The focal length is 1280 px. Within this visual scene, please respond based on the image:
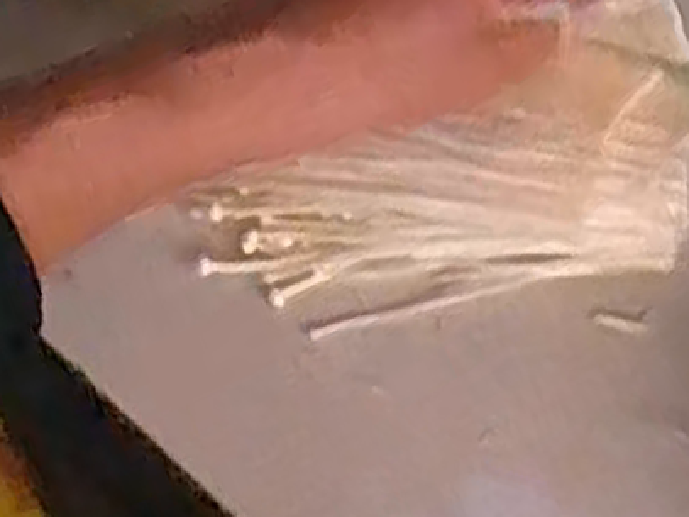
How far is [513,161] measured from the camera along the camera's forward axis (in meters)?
0.40

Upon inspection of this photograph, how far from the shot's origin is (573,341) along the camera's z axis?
39.2cm

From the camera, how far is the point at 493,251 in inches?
15.99

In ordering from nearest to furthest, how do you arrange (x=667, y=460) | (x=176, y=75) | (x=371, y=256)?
(x=176, y=75), (x=667, y=460), (x=371, y=256)

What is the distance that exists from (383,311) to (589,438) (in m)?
0.07

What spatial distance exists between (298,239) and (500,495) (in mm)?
102

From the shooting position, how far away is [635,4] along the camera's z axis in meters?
0.35

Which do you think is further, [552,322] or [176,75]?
[552,322]

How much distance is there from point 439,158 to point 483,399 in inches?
2.95

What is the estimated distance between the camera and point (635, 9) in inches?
13.93

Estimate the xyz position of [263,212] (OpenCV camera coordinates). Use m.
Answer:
(-0.026, -0.015, 0.413)

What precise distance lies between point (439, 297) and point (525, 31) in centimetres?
8.9

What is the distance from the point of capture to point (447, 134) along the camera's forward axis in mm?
391

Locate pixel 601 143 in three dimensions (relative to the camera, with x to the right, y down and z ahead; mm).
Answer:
(79, -35, 394)

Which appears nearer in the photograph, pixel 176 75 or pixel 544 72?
pixel 176 75

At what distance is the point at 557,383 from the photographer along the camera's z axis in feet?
1.28

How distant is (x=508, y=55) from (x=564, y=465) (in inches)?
4.77

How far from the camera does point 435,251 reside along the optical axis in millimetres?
409

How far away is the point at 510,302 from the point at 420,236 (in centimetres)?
3.6

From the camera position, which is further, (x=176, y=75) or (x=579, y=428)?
(x=579, y=428)

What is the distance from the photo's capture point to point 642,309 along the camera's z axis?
39.4 centimetres

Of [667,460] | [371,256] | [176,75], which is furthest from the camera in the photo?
[371,256]

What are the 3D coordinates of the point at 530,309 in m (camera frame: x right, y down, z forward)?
(0.058, 0.016, 0.398)
